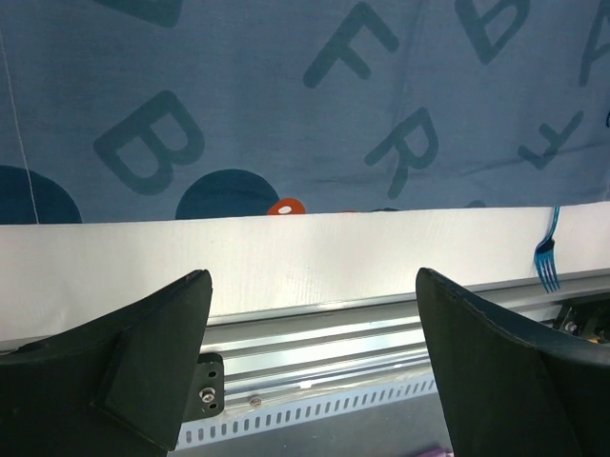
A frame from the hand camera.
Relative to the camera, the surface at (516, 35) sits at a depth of 259 millimeters.
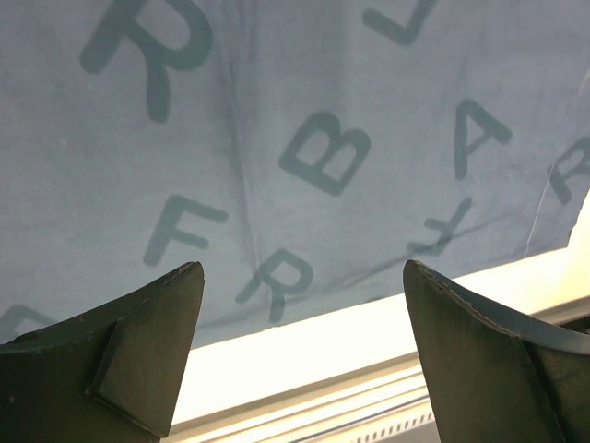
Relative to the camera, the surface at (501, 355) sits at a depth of 74 millimeters.
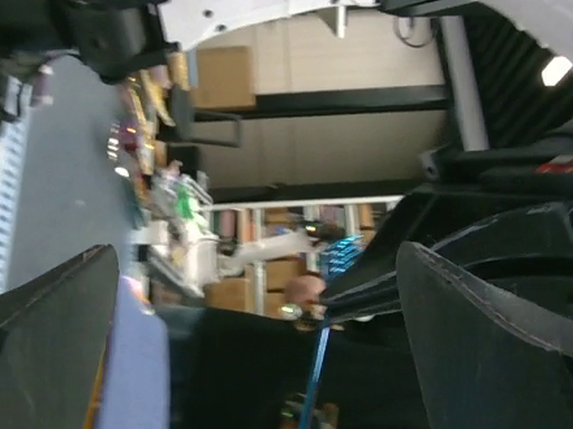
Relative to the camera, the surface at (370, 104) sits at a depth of 4201 millimeters.
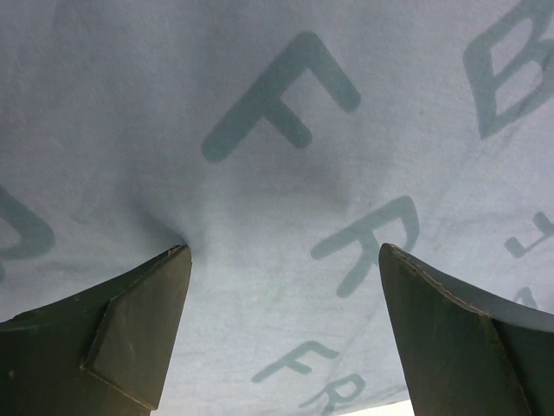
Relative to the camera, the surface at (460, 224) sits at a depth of 200 millimeters.
